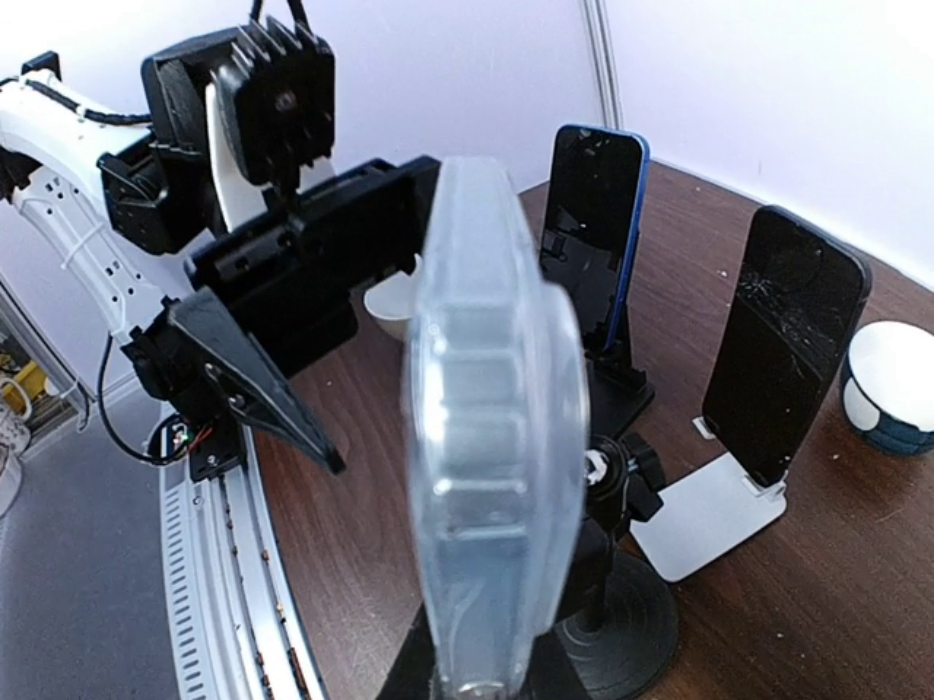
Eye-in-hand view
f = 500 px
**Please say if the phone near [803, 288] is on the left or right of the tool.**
Right, that's it.

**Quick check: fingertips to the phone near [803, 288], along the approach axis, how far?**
0.125 meters more.

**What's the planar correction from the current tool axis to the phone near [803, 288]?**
You'd move 0.149 meters right and 0.035 meters up.

